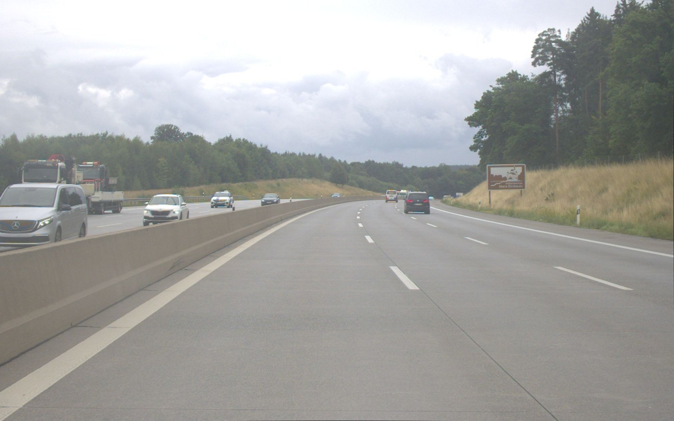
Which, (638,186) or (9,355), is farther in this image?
(638,186)

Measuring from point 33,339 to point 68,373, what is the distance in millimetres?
1208

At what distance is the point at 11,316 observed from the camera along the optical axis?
35.0ft

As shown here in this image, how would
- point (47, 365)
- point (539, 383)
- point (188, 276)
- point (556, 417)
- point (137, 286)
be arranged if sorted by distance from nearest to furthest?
point (556, 417), point (539, 383), point (47, 365), point (137, 286), point (188, 276)

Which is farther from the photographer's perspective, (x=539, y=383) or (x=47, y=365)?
(x=47, y=365)

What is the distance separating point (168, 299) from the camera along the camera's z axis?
16933mm

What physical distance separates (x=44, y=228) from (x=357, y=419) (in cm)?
2677

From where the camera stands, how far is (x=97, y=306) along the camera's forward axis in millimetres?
14186

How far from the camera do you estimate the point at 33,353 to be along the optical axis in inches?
434

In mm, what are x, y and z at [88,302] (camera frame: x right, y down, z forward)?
(-2816, 1091, 13737)

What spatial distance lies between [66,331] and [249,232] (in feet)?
85.8

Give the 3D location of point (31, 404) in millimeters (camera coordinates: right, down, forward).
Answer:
(-2156, 1403, 8559)

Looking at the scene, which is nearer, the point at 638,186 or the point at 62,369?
the point at 62,369

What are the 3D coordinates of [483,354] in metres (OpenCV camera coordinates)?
(1.41, 1.40, 11.38)

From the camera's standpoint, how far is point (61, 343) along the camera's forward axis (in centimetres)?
1205

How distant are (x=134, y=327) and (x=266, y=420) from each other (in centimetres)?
566

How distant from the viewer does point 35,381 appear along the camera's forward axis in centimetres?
957

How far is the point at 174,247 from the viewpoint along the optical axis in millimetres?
21821

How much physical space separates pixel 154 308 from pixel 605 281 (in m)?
9.21

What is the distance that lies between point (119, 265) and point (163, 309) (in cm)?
107

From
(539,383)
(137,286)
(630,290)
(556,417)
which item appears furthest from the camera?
(630,290)

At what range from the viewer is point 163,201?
58.8 meters

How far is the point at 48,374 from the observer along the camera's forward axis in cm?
1001
